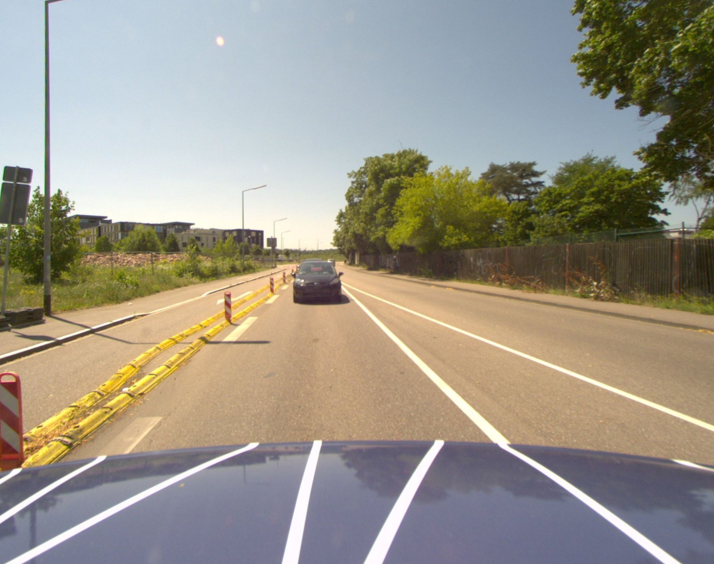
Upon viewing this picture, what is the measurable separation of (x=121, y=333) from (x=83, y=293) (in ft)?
29.0

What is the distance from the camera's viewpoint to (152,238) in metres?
70.5

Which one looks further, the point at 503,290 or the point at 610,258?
the point at 503,290

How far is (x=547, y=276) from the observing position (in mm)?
16672

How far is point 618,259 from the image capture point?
13.4 metres

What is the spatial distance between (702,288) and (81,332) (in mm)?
15935

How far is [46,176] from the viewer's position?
8.44m

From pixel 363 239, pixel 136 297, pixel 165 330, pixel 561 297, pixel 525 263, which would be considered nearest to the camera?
pixel 165 330

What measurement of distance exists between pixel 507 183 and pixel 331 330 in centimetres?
7314

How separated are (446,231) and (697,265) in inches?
615

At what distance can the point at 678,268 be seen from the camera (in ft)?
37.8

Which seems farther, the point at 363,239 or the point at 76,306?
the point at 363,239

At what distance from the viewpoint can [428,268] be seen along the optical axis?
29.4 m

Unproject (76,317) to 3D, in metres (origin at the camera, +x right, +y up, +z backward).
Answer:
(-8.00, -1.00, -9.48)

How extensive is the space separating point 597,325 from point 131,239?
81.0m

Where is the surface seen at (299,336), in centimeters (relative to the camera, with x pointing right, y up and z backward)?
(-128, -114, -763)

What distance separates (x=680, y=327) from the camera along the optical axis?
920cm

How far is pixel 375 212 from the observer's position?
36.5 metres

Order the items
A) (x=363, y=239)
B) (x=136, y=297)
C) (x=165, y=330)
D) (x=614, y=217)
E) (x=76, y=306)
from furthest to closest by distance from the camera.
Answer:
(x=614, y=217) → (x=363, y=239) → (x=136, y=297) → (x=76, y=306) → (x=165, y=330)

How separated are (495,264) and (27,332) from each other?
65.1 ft

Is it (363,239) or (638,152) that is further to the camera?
(363,239)

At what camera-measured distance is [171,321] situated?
9405 mm

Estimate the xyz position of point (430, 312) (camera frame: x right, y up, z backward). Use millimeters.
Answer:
(2146, -891, -11289)
